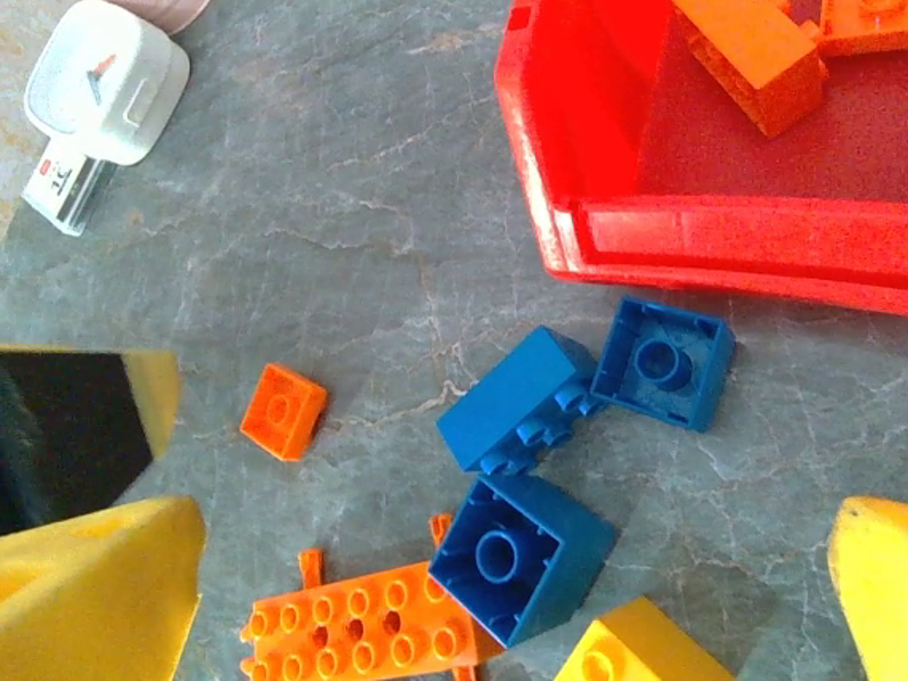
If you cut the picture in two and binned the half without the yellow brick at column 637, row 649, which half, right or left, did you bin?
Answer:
left
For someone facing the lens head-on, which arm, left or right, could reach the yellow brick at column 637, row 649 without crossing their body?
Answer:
left
